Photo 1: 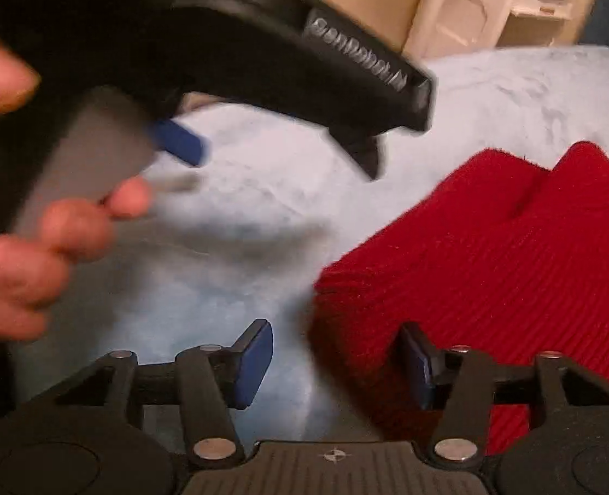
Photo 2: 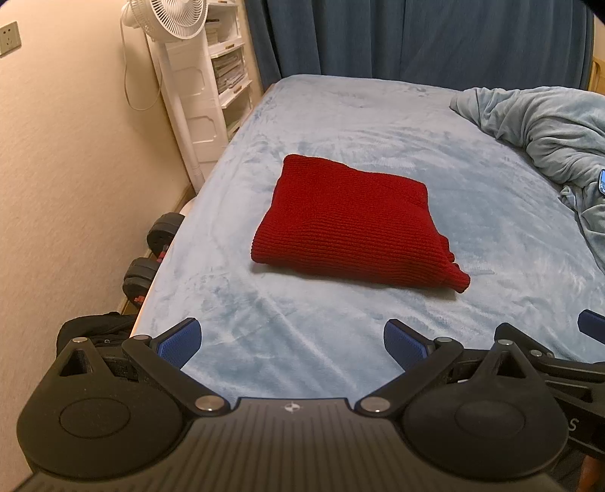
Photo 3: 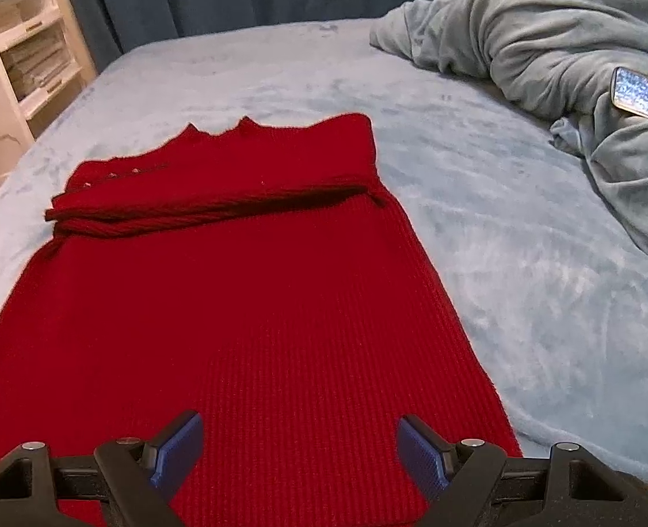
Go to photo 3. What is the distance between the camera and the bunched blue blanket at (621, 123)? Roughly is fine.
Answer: Looks like 0.46 meters.
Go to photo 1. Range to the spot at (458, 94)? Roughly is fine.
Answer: It's roughly 0.38 meters from the lens.
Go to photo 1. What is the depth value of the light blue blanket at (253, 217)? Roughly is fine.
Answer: 0.21 meters.
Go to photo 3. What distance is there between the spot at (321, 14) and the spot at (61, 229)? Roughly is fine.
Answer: Somewhere around 1.21 meters.
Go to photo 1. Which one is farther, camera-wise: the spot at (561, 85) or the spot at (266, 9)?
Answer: Probably the spot at (561, 85).
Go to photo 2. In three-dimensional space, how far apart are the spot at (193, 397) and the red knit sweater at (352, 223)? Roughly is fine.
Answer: 0.34 meters or so.
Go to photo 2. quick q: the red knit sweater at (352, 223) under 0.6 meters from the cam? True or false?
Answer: True
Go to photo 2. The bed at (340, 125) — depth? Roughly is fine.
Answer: It's about 0.80 meters away.
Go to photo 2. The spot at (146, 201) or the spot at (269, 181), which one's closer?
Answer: The nearer one is the spot at (269, 181).
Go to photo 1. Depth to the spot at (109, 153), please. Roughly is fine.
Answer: Its depth is about 0.11 meters.
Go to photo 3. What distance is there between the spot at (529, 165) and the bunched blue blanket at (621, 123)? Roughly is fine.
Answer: Roughly 0.16 meters.
